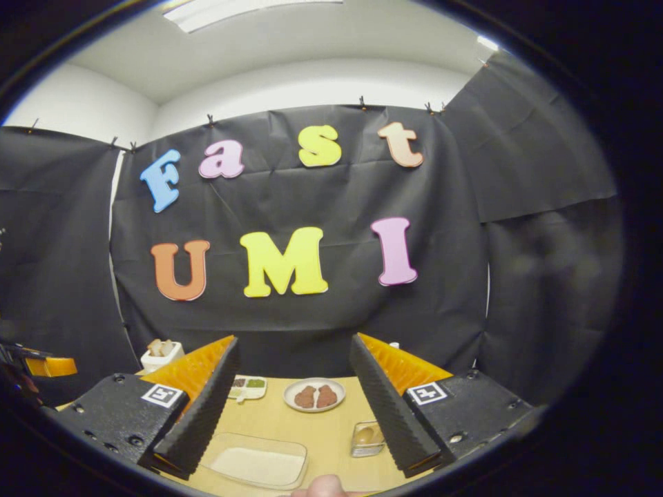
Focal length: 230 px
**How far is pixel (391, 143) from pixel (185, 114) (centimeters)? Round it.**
distance from pixel (391, 143) to pixel (185, 114) is roughly 141 centimetres

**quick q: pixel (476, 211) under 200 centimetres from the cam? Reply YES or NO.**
YES

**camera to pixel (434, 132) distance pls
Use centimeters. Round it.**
Looking through the camera, pixel (434, 132) is about 97 centimetres away.

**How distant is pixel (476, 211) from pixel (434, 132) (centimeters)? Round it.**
The real-world distance between pixel (434, 132) and pixel (476, 211) is approximately 54 centimetres.

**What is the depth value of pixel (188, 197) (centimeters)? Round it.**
The camera sees pixel (188, 197) at a depth of 84 centimetres.

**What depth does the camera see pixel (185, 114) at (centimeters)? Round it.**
Looking through the camera, pixel (185, 114) is about 103 centimetres away.

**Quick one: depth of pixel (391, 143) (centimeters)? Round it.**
The depth at pixel (391, 143) is 98 centimetres.

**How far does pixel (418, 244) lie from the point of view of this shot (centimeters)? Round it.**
The camera is separated from pixel (418, 244) by 91 centimetres.

